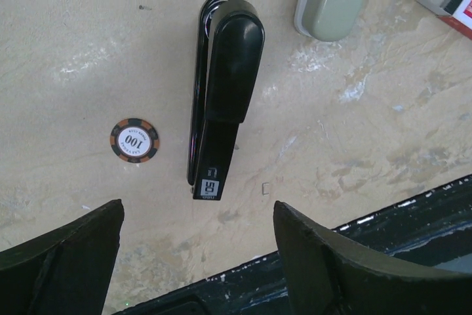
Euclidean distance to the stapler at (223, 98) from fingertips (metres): 0.063
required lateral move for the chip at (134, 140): left
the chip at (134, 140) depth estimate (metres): 0.234
